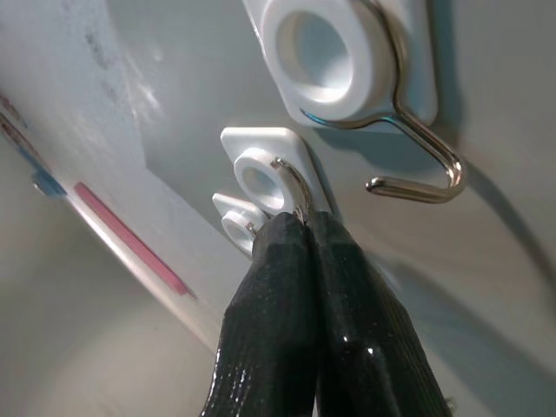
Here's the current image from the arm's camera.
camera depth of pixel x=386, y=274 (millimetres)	121
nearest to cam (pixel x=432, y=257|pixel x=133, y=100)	pixel x=432, y=257
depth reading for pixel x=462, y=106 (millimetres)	67
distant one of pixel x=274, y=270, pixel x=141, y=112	pixel x=141, y=112
